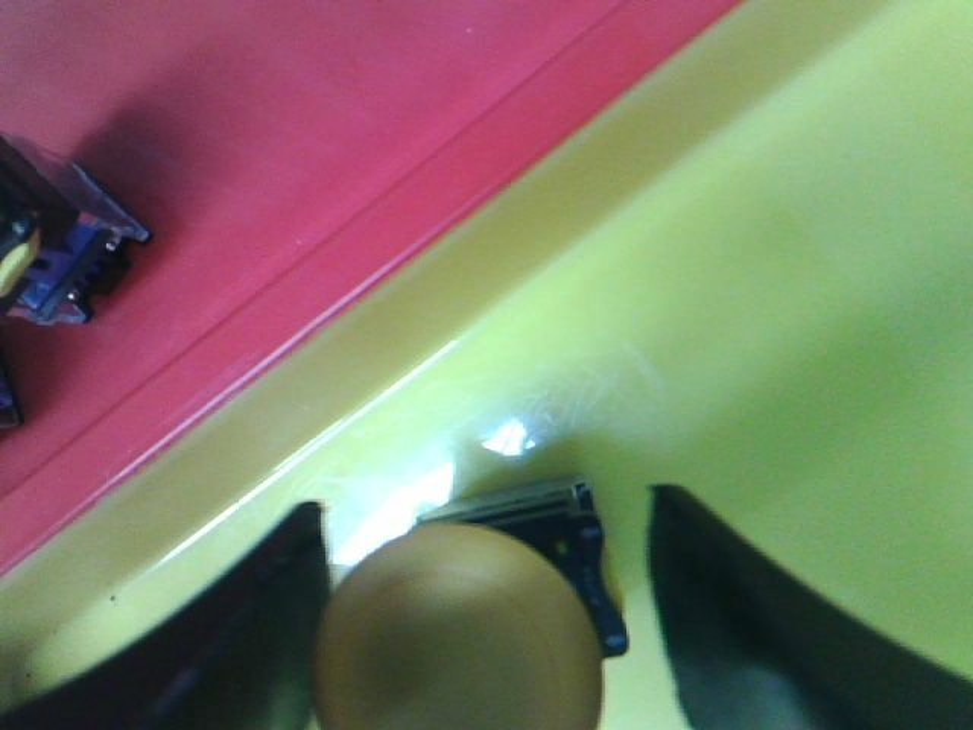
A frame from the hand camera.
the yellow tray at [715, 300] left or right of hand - Right
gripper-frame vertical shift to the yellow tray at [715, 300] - Up: 0.022 metres
